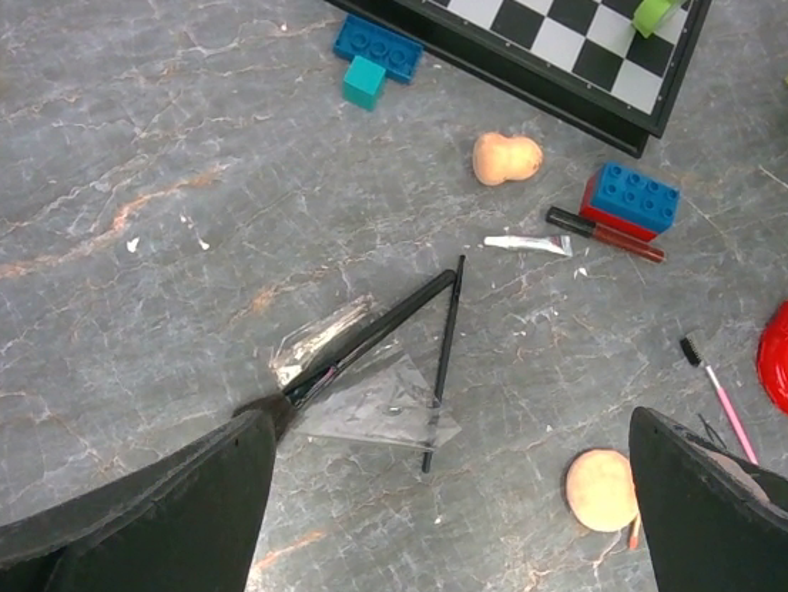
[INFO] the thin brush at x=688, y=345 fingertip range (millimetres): 396
